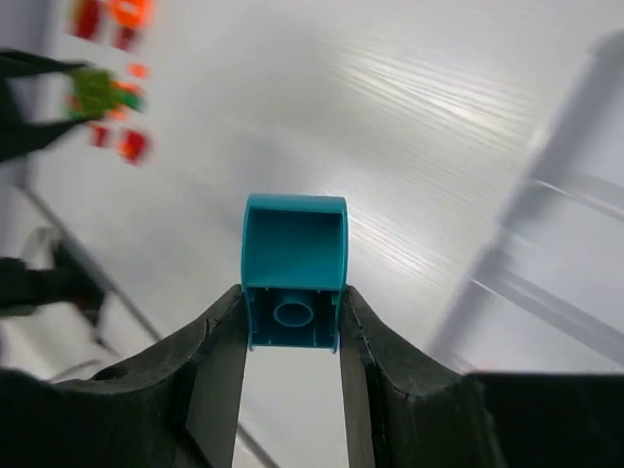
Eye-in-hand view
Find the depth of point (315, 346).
0.150 m.

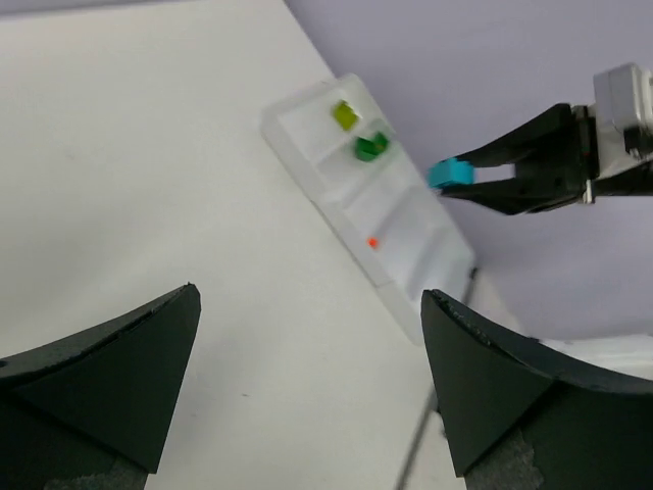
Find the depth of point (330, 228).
0.608 m.

